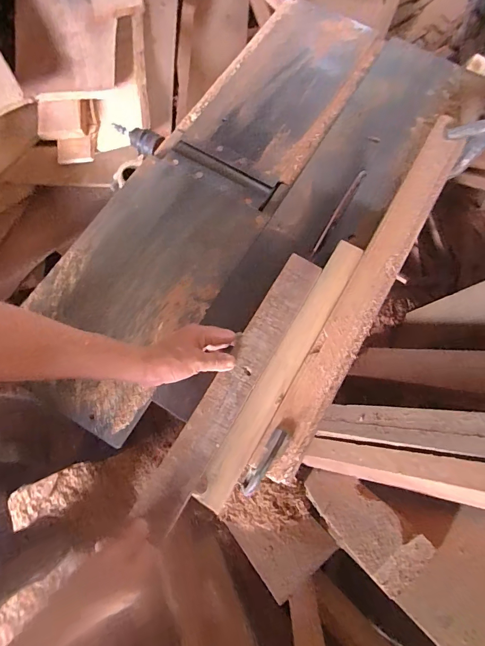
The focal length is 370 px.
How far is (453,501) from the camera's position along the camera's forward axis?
2.041 feet

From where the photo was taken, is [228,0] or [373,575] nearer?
[373,575]

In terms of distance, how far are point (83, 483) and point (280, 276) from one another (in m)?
1.00

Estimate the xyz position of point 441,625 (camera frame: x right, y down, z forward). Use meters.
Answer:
(0.280, 0.425, 0.521)

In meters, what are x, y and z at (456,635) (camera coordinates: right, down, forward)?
(0.288, 0.420, 0.498)

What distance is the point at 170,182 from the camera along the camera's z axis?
686 millimetres

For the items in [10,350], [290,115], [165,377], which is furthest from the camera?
[290,115]

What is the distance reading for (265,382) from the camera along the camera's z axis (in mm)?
557

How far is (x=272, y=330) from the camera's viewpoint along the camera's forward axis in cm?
55.5

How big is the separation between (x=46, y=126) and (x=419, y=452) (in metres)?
1.23

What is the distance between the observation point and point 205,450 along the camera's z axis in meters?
0.50

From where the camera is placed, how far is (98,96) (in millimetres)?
1032

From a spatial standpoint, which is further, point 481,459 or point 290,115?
point 290,115

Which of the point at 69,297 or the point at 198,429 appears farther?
the point at 69,297

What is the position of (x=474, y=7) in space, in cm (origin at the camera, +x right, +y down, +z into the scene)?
(87.1, -118.4, 139.1)

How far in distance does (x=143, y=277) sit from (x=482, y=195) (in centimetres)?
145.2

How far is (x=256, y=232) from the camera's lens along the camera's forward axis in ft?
2.15

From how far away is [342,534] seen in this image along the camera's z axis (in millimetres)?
708

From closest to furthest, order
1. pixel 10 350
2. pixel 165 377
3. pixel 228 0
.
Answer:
pixel 10 350, pixel 165 377, pixel 228 0

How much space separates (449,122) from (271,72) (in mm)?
364

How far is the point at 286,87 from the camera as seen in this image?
75.9 cm

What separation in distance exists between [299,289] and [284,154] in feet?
1.01

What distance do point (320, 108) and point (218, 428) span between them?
656mm
